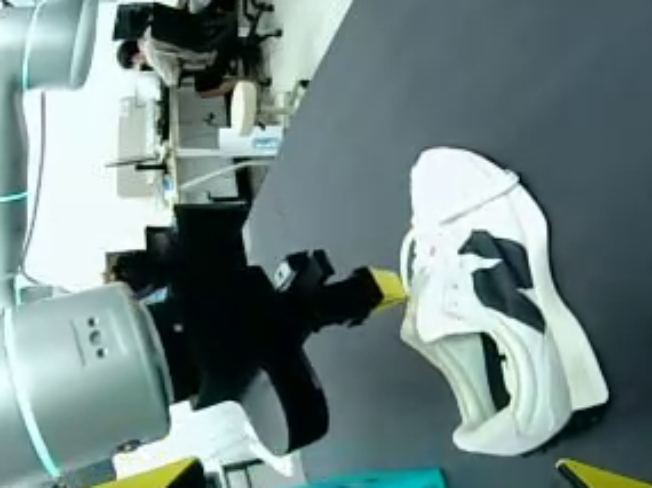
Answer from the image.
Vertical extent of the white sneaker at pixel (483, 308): 10 cm.
